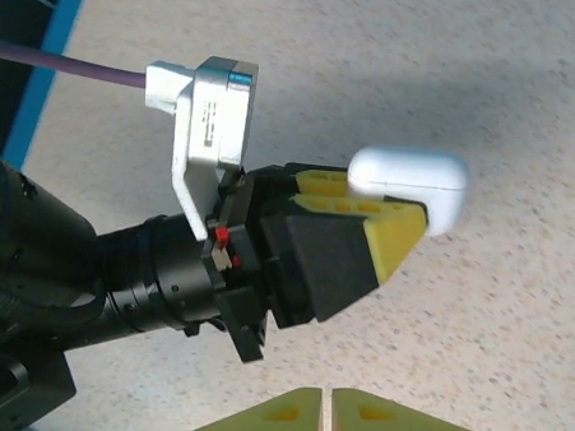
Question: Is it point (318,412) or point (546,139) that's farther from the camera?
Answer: point (546,139)

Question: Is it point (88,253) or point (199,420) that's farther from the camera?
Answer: point (199,420)

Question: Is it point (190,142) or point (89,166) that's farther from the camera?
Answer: point (89,166)

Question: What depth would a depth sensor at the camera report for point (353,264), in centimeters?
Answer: 22.6

